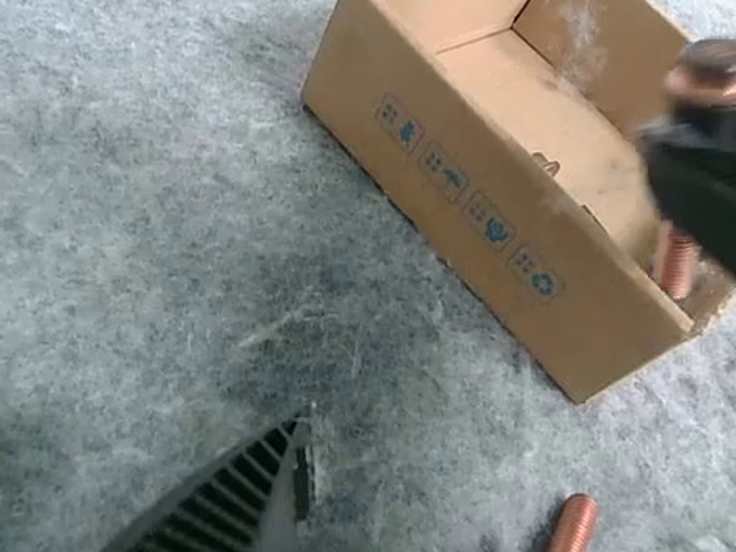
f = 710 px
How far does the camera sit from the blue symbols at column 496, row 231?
0.230m
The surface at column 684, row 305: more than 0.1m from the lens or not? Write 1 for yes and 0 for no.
1
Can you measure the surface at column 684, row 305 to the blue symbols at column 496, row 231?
0.067m
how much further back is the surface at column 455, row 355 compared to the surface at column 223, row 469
0.128m
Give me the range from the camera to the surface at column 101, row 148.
0.223m
